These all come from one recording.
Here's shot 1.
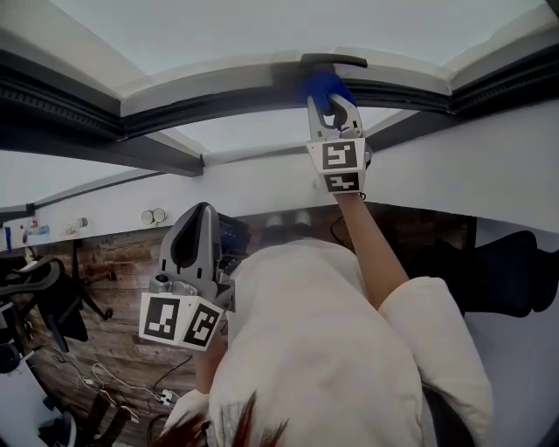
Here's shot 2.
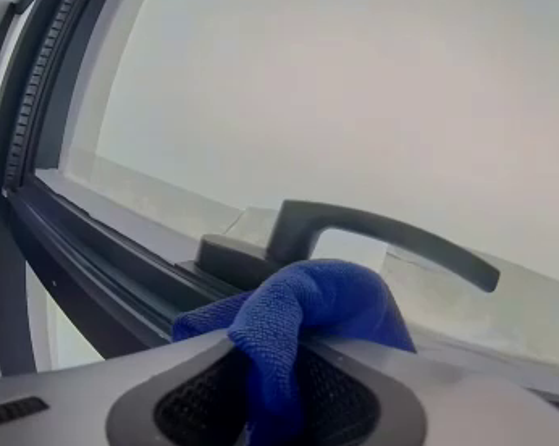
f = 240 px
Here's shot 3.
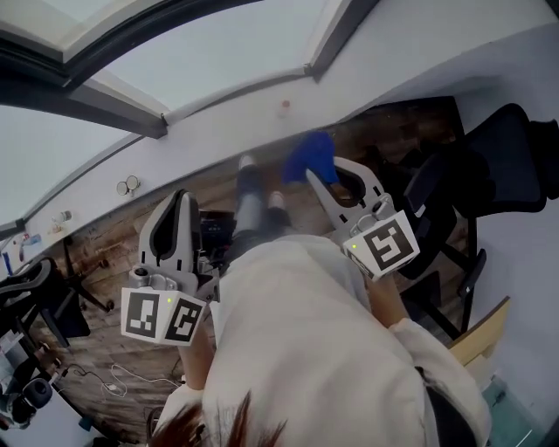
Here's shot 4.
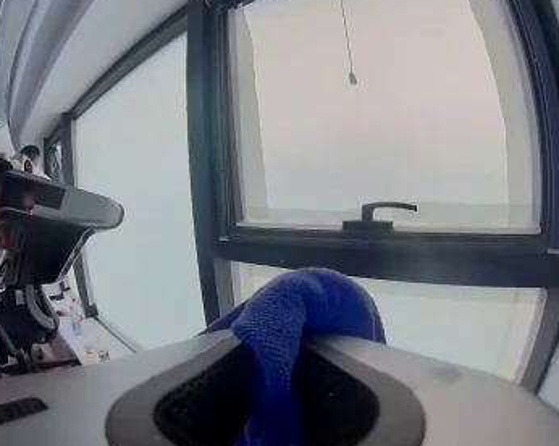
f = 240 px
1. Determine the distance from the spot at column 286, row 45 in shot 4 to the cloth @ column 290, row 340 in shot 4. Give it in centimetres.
76.0
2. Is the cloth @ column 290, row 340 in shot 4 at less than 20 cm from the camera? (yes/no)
yes
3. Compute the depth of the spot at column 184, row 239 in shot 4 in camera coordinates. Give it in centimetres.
92.9
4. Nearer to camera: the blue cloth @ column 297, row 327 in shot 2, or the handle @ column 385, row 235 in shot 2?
blue cloth
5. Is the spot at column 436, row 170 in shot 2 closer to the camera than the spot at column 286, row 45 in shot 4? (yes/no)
yes
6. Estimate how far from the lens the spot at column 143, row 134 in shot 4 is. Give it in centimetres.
99.8
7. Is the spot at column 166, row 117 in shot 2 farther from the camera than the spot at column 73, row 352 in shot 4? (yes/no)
no
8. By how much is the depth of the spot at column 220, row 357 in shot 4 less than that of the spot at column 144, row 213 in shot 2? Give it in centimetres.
15.2
